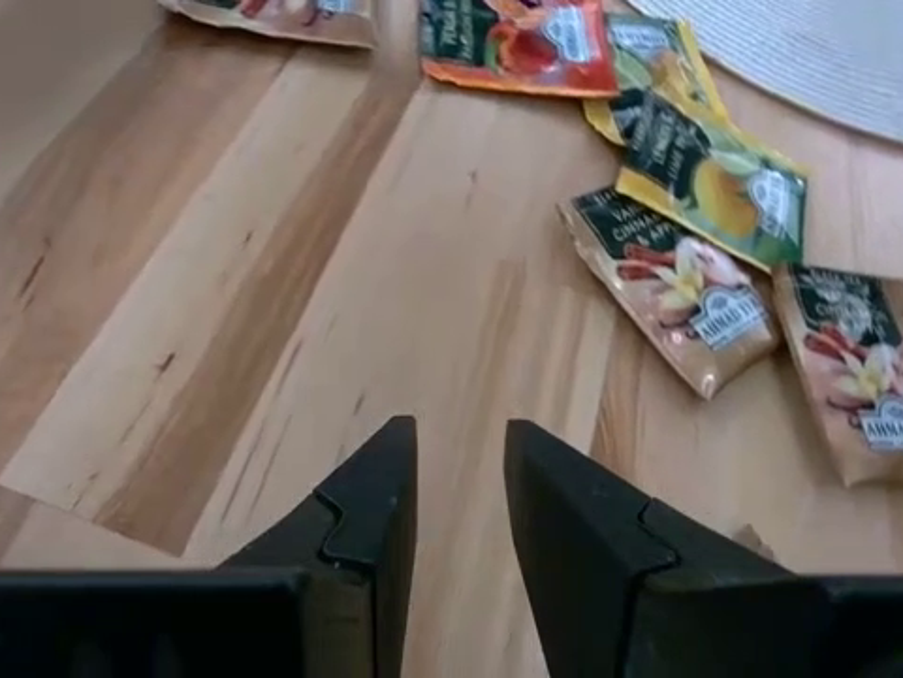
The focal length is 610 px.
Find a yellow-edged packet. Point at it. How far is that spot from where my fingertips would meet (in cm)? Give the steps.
Where the fingertips would meet: at (473, 451), depth ≈ 11.0 cm
Yellow-edged packet: at (702, 172), depth ≈ 21.7 cm
Ahead = object depth − fingertip depth = 21.7 − 11.0 = 10.7 cm
Right of the fingertips ≈ 9.2 cm
Down from the fingertips ≈ -8.1 cm
Total distance = √(ahead² + right² + down²) = √(10.7² + 9.2² + (-8.1)²) = 16.3 cm
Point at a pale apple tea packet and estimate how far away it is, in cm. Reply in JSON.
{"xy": [887, 415], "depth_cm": 18.7}
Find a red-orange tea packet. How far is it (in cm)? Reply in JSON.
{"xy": [514, 46], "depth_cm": 23.2}
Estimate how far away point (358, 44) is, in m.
0.219
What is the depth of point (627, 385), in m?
0.179
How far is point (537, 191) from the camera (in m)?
0.208
